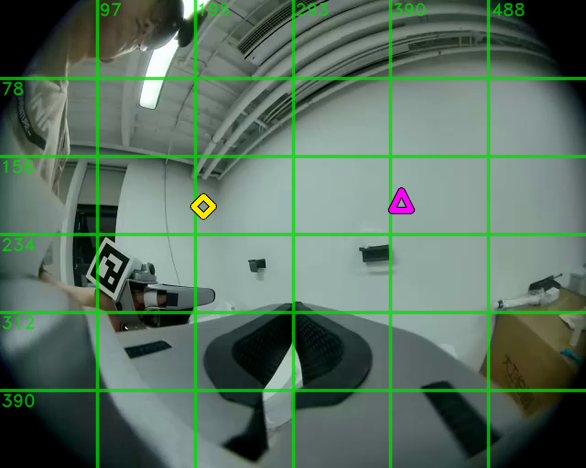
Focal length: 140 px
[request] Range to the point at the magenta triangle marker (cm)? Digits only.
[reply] 68.5
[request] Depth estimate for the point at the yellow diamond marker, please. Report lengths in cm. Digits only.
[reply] 203.6
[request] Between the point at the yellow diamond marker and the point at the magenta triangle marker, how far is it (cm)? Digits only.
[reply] 252.9
